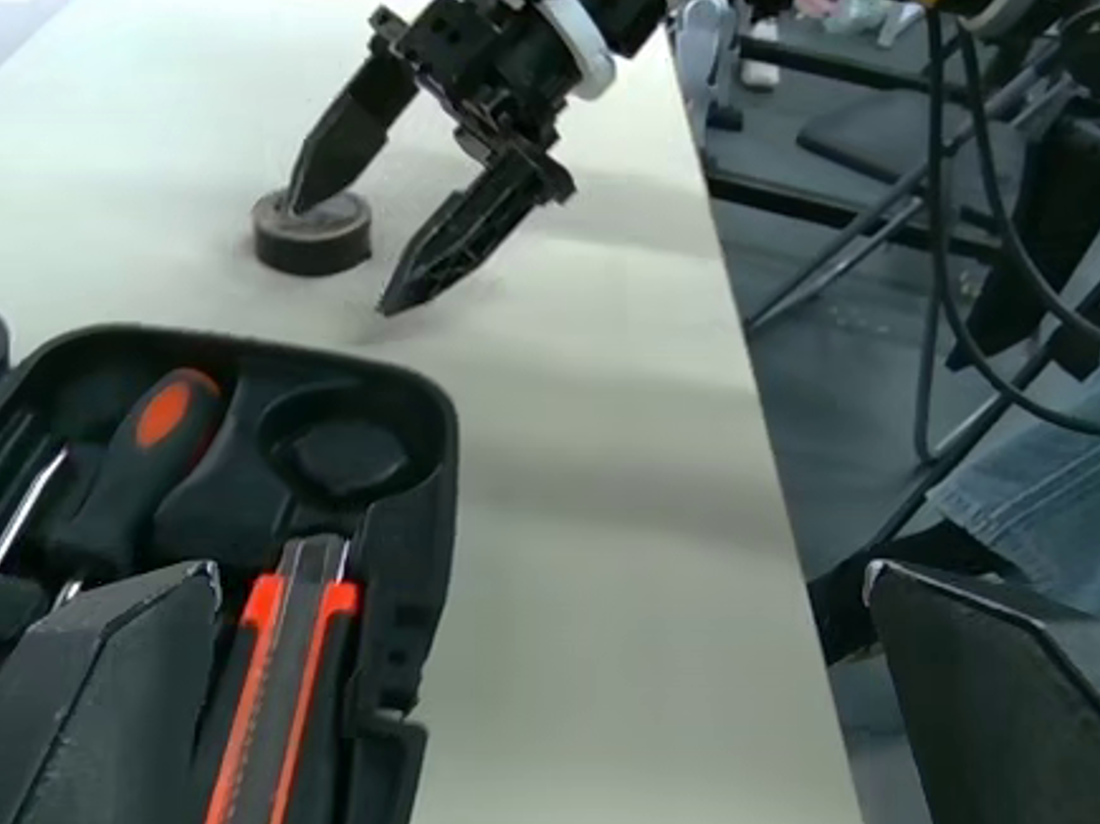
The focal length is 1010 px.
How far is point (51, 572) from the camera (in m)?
0.27
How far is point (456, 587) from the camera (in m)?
0.30
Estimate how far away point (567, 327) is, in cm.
39.8
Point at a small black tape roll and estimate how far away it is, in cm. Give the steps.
Location: (314, 228)
Endpoints: (254, 235), (370, 230)
Span in pixels = √((370 − 254)² + (235 − 230)²) = 116 px
Real span ≈ 4.7 cm
Depth = focal length × real span / span in pixels = 1010 × 4.7 / 116 = 40.9 cm
